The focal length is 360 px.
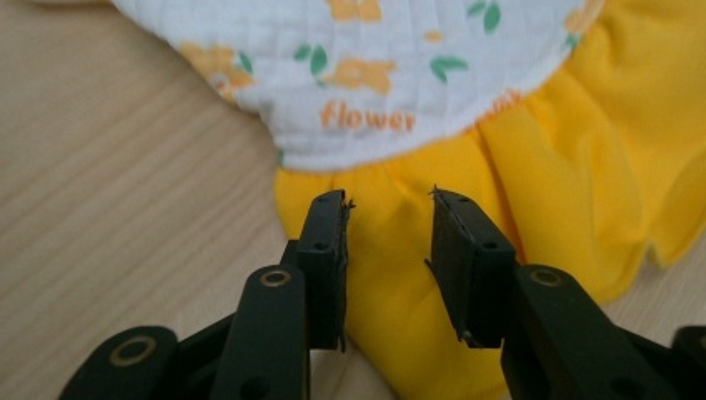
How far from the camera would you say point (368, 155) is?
0.387ft

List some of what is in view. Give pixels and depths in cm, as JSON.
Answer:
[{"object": "yellow skirt", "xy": [540, 167], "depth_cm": 10.8}]

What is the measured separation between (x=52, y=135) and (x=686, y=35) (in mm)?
252

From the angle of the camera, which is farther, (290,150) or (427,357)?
(290,150)

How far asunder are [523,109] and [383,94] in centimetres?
5.0

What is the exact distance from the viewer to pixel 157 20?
14.8cm

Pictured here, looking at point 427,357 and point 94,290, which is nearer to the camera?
point 427,357

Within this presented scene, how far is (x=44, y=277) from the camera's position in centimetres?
11.5

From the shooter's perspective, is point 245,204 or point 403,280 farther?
point 245,204

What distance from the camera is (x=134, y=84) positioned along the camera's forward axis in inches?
5.76

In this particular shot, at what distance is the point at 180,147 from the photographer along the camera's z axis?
0.134 meters

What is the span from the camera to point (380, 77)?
0.135m

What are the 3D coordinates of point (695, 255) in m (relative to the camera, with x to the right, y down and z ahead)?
(0.115, 0.019, 0.120)

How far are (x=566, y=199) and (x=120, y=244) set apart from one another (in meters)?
0.140

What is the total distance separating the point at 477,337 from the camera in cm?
7.7

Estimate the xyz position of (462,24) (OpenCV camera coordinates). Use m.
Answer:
(0.047, -0.075, 0.153)

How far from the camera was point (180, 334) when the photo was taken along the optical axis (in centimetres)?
10.8

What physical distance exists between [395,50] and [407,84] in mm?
20
